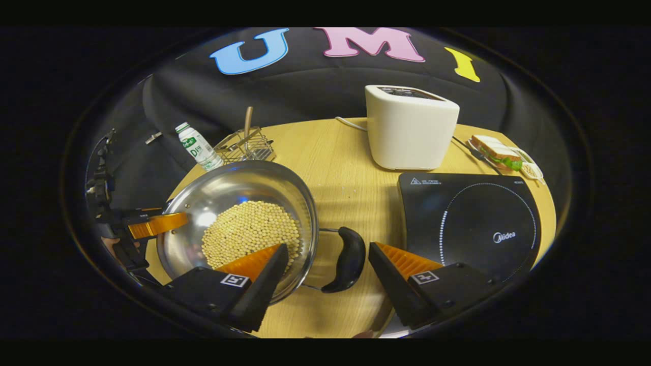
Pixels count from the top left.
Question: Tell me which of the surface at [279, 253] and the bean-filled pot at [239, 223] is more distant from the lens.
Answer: That's the bean-filled pot at [239, 223].

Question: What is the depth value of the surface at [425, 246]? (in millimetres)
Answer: Close to 119 millimetres.

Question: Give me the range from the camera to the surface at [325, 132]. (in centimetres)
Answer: Approximately 38 centimetres.

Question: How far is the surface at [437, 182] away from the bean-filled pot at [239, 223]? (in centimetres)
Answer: Somewhere around 29 centimetres.

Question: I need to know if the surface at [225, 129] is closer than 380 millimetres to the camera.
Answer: No.

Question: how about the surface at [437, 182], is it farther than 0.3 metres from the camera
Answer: No.

